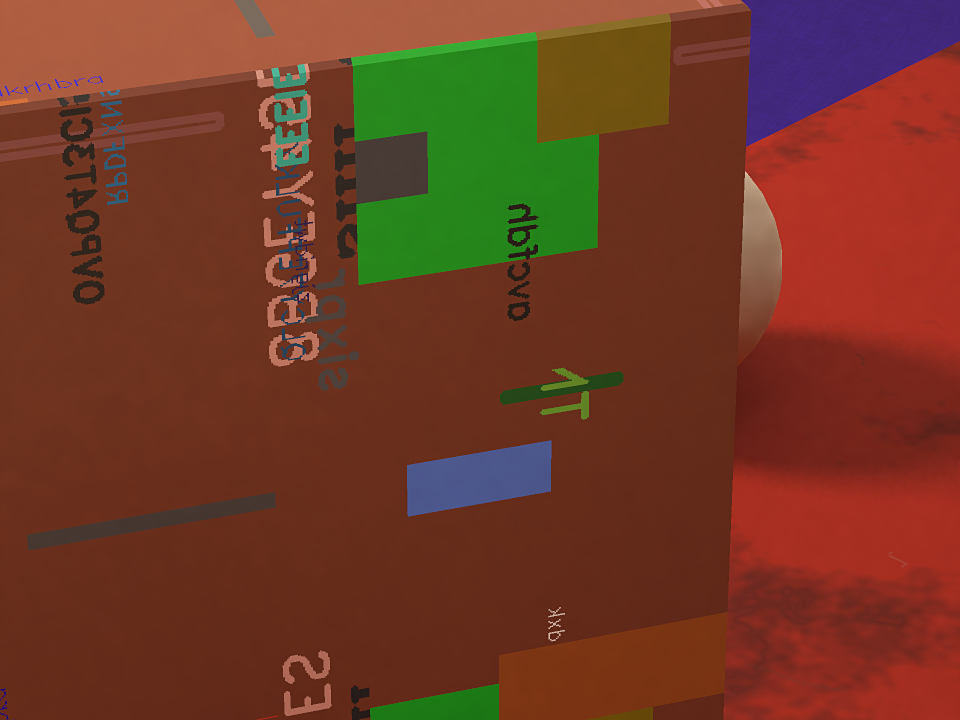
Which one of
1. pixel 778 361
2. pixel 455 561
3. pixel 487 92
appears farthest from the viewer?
pixel 778 361

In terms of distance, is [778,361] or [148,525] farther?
[778,361]

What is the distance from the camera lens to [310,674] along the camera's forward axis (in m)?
0.456

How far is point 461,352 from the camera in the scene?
0.438 meters

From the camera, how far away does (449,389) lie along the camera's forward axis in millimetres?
440

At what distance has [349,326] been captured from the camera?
43.1cm

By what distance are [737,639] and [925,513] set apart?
6.0 centimetres

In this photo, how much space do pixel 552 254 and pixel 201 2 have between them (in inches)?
2.21

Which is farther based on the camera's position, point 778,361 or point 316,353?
point 778,361

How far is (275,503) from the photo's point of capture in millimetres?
441

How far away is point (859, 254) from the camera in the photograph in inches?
30.31

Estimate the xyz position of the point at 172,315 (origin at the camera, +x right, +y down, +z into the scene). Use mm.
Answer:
(-39, -6, 422)

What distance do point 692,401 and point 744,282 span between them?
23.4cm

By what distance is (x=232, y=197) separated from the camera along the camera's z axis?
416 mm

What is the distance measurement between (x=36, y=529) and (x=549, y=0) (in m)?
0.095

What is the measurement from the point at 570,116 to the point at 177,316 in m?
0.056

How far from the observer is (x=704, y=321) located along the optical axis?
0.447 m

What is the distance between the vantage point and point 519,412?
0.445 m

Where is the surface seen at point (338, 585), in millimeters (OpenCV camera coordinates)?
(-19, 31, 450)

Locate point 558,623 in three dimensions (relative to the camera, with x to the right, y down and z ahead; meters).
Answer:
(0.011, 0.037, 0.465)

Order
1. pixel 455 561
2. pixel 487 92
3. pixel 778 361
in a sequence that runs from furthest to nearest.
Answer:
pixel 778 361 > pixel 455 561 > pixel 487 92

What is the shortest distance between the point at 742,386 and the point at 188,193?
320mm
